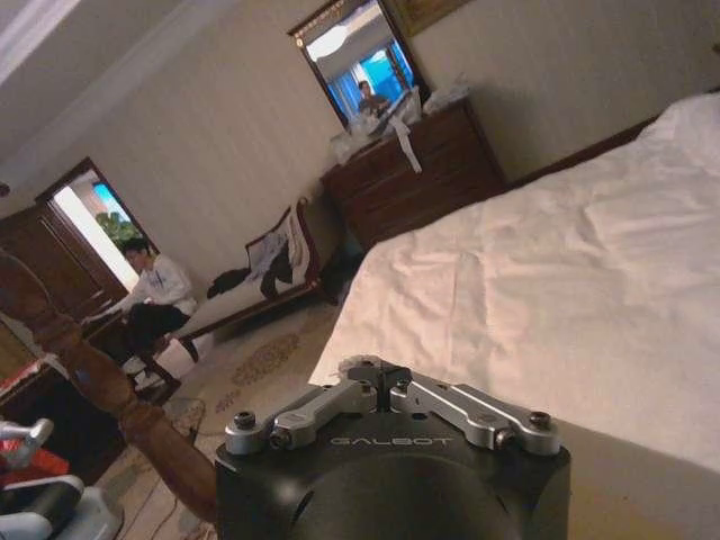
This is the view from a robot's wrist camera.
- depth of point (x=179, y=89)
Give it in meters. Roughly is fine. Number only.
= 3.8
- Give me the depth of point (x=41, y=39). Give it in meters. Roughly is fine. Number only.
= 2.8
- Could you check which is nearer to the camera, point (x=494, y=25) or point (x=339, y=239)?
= point (x=494, y=25)
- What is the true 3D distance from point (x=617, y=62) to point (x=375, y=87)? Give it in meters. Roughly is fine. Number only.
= 1.7
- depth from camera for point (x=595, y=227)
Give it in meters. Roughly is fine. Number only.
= 1.1
